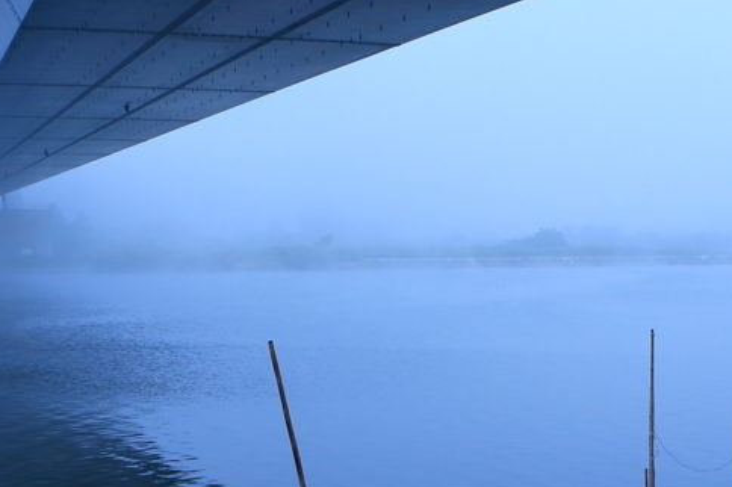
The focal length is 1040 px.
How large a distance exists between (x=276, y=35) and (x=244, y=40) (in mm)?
726

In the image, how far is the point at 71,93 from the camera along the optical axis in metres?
26.5

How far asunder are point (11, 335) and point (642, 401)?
40.1 meters

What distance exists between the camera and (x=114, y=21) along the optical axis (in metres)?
18.2

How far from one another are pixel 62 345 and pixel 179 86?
37736mm

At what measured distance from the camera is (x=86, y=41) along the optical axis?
1971 cm

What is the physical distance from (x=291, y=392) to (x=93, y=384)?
26.9ft

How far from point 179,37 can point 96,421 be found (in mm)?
18252

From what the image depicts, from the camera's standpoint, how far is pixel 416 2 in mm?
17083

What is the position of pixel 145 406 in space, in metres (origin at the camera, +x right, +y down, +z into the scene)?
(-7.98, 5.92, 38.17)

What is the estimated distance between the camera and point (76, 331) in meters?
69.6

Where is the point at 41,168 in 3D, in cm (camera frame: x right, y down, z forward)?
(-1654, -381, 5407)

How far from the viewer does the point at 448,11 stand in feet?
57.8

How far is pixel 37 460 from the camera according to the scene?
27907 millimetres

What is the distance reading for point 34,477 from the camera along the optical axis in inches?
1019

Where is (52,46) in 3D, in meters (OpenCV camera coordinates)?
(-5.90, -3.72, 19.97)

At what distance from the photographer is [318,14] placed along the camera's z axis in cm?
1794
